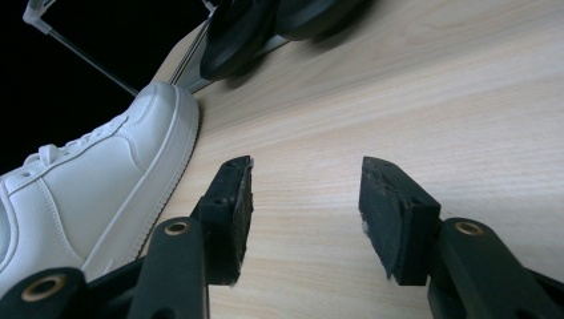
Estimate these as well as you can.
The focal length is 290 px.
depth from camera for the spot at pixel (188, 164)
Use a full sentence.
The depth of the spot at pixel (188, 164) is 29.1 cm.
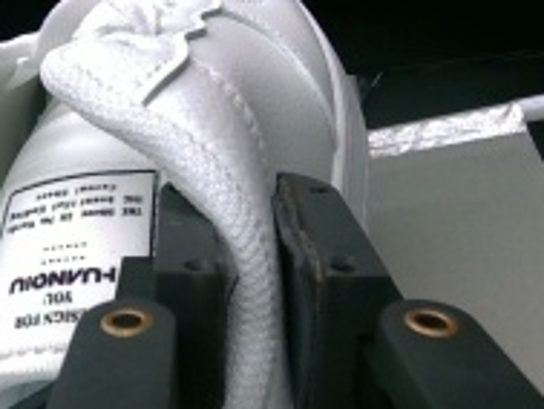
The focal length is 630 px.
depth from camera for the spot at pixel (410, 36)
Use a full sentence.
The depth of the spot at pixel (410, 36) is 84.0 cm.
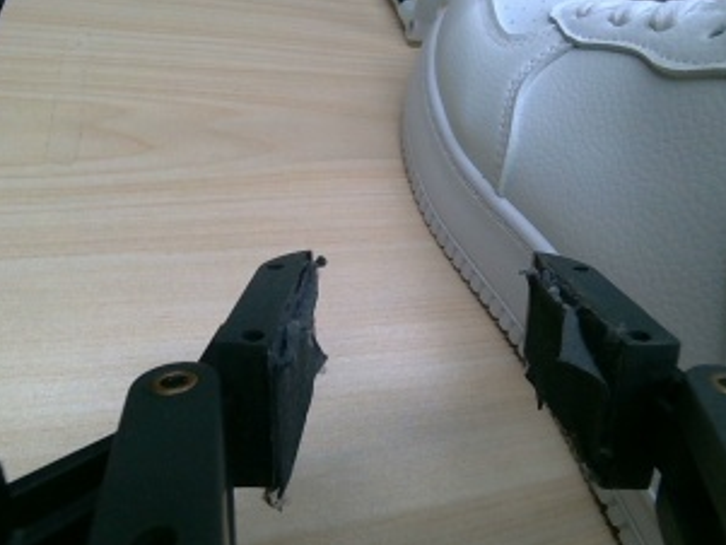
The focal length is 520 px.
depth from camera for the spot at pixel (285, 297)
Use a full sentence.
The depth of the spot at pixel (285, 297) is 8.3 cm.
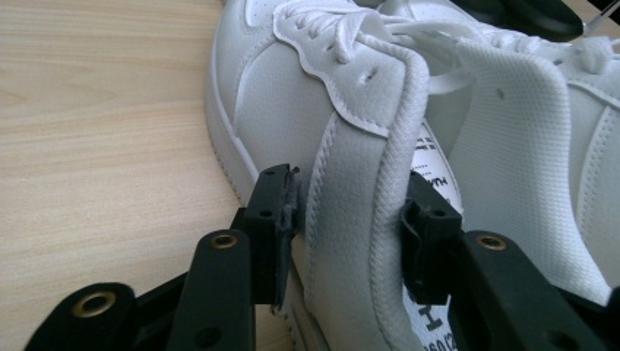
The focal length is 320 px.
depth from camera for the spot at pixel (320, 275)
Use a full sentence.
The depth of the spot at pixel (320, 275) is 8.7 cm.
